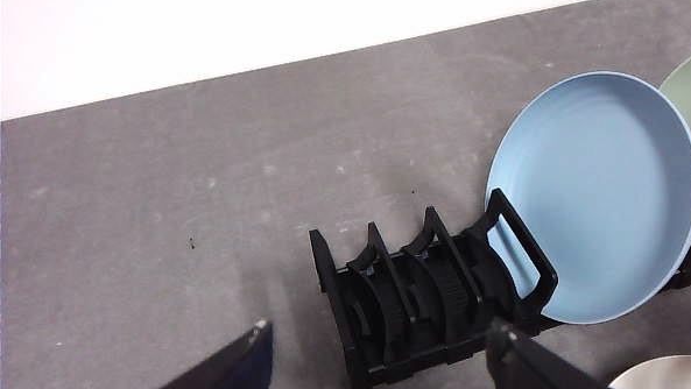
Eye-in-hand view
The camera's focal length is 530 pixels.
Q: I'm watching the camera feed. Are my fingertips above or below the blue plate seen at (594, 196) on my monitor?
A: below
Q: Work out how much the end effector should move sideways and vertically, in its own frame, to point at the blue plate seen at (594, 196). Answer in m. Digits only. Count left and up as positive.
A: [-0.177, -0.055]
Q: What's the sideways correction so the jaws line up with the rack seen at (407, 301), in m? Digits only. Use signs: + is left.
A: -0.020
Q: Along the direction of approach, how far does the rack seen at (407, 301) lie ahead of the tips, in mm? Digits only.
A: 248
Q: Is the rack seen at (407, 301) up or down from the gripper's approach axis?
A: down
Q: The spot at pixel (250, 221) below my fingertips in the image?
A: no
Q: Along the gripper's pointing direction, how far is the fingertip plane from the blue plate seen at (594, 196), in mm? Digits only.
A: 308
